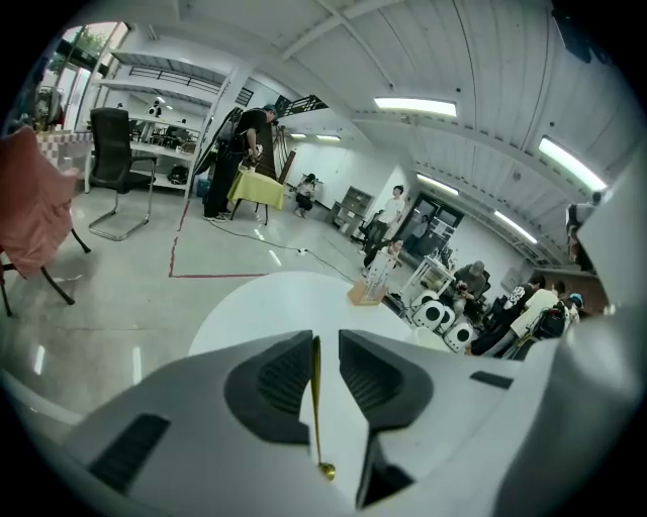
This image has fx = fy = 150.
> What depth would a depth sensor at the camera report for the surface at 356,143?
4.03 meters from the camera.
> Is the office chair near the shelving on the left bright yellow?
No, it is black.
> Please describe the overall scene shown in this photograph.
The photograph is a fisheye view of a large indoor workspace with a pale, shiny floor and long ceiling lights, seen from behind a gripper with dark jaws. A round white table stands just beyond the gripper, and a black office chair, white shelving and a table with a yellow-green cover are on the left. Several people are standing, sitting or crouching around the room.
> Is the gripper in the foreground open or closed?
The gripper is slightly open, with a narrow gap between its two dark jaws.
